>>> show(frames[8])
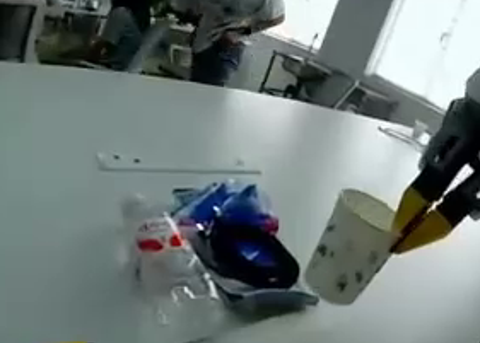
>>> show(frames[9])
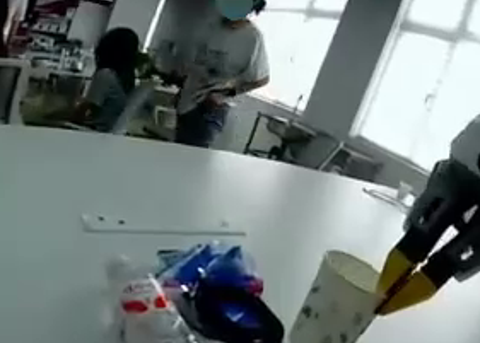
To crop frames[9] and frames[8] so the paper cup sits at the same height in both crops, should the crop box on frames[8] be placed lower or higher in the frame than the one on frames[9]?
Higher.
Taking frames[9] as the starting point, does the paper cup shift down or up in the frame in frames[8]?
Up.
